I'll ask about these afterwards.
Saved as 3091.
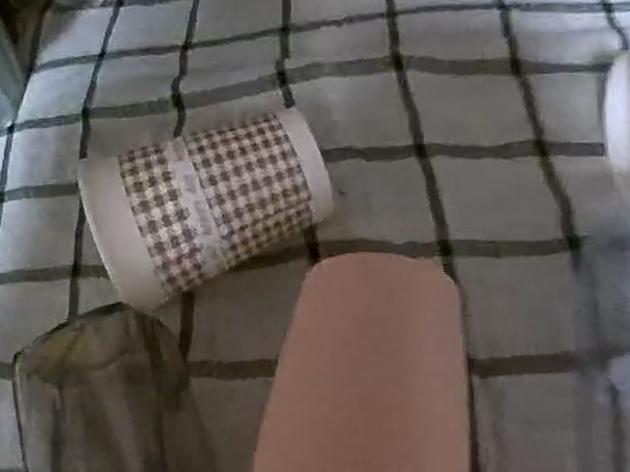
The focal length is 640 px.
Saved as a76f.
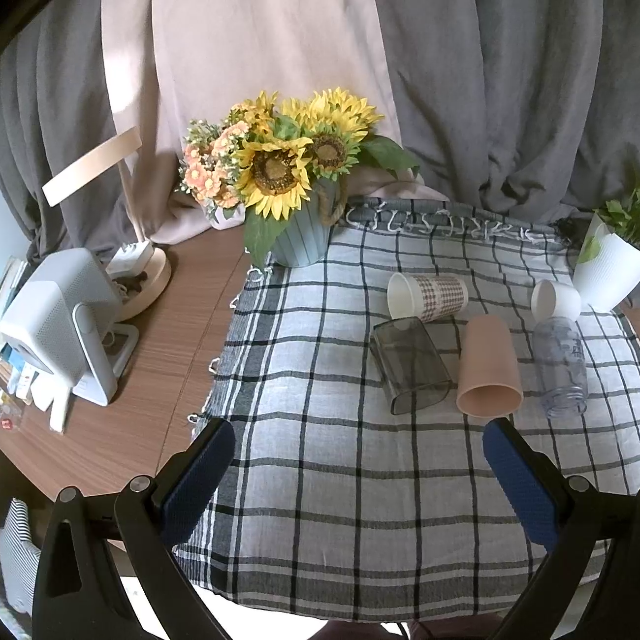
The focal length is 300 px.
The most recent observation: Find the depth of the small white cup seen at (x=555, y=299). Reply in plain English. Roughly 359 mm from the viewpoint.
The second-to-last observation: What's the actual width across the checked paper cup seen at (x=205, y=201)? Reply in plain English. It measures about 56 mm.
